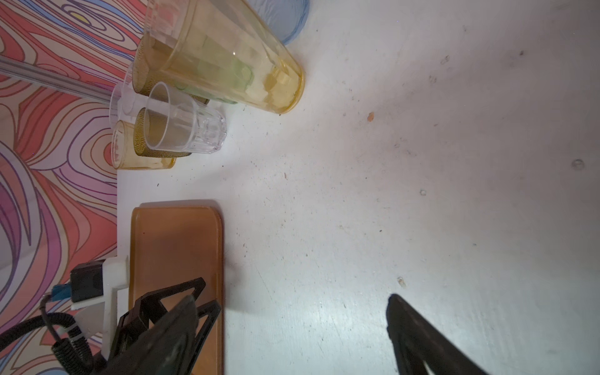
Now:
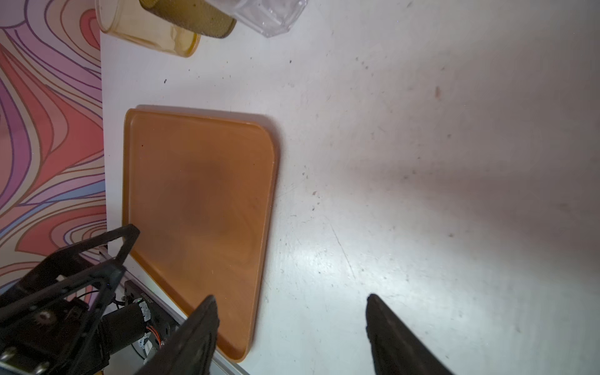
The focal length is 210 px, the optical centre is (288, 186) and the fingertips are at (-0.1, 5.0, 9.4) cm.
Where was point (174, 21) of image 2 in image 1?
[155, 156]
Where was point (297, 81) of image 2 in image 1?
[227, 177]
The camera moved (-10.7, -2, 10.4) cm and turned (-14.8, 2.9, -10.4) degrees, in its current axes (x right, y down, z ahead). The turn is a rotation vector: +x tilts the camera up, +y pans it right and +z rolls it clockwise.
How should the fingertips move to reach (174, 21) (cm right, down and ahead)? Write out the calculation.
In image 1: (155, 156)
Lens distortion: small, but non-square pixels can throw off triangulation
Depth by eye ≈ 21.0 cm
Right of the camera ≈ -11.4 cm
Down from the camera ≈ -15.5 cm
From the fingertips = (right, down, depth) - fingertips = (-11.4, -15.5, 21.0) - (-0.1, 5.0, 9.4) = (-11.3, -20.5, 11.6) cm
Between the fingers? no
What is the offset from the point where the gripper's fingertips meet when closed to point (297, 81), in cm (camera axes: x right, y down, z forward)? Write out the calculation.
In image 1: (227, 177)
Lens distortion: small
Corrected for the turn = (227, 177) rotated by (14.8, -2.9, 10.4) degrees = (220, 107)
Shift in x = 220 - 297 = -77 px
Pixels from centre = 220 - 288 = -68 px
Depth = (focal length · move right - pixels from centre · move ahead) / shift = (210 · (-10.7) - (-68) · 10.4) / (-77) = (-2247 - (-707.2)) / (-77) = -1539.8 / (-77) = 20.0 cm
Right of the camera ≈ 0.9 cm
Down from the camera ≈ -9.4 cm
From the fingertips = (right, down, depth) - fingertips = (0.9, -9.4, 20.0) - (-0.1, 5.0, 9.4) = (1.0, -14.4, 10.6) cm
Between the fingers? no
